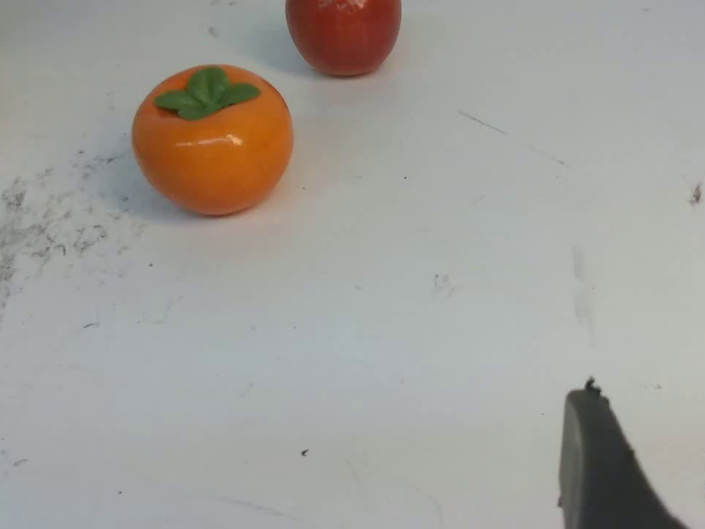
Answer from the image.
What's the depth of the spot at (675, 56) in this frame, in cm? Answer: 45.5
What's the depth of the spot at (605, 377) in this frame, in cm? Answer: 26.4
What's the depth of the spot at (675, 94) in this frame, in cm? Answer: 41.8
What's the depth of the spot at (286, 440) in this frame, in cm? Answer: 25.9
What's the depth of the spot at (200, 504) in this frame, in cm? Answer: 24.3
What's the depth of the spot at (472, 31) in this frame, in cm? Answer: 51.8
